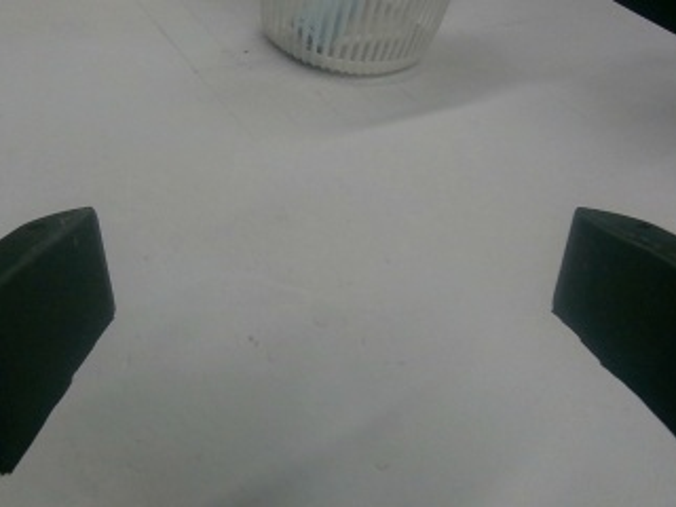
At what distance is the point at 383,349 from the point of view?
18.0 centimetres

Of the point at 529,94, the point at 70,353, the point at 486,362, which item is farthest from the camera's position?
the point at 529,94

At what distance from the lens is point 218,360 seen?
0.160 meters

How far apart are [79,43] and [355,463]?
0.274 m

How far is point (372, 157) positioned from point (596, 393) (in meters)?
0.155

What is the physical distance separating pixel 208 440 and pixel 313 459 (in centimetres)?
3.4

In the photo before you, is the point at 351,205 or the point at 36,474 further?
the point at 351,205

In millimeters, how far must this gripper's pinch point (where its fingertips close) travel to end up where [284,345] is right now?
76

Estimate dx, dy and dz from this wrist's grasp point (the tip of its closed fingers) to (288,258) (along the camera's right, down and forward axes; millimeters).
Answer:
(-20, 7, 89)

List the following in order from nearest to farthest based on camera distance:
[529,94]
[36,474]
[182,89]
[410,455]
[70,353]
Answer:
[70,353] < [36,474] < [410,455] < [182,89] < [529,94]

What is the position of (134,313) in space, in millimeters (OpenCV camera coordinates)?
(-74, 22, 163)

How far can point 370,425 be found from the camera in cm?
15.9

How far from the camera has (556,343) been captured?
204 millimetres

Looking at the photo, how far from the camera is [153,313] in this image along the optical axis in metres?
0.165

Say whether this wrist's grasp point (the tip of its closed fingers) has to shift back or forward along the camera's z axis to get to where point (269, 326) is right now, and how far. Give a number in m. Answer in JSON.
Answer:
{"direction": "forward", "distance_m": 0.066}

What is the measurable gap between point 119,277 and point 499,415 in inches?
6.01

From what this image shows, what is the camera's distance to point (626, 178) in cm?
30.7

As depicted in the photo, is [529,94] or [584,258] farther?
[529,94]

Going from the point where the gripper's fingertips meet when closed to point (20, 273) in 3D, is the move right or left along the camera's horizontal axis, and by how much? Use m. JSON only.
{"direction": "left", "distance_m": 0.040}

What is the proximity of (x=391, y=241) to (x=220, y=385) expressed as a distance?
0.104 m

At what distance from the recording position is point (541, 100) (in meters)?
0.351

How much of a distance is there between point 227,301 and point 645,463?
0.553 ft

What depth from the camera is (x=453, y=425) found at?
0.546 ft

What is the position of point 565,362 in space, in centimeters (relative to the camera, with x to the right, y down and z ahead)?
(9.5, 4.6, 19.8)

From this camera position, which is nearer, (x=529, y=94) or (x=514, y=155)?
(x=514, y=155)

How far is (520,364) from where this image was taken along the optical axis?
19.1 cm

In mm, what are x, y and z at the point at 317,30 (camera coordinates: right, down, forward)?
(-13, -137, 280)
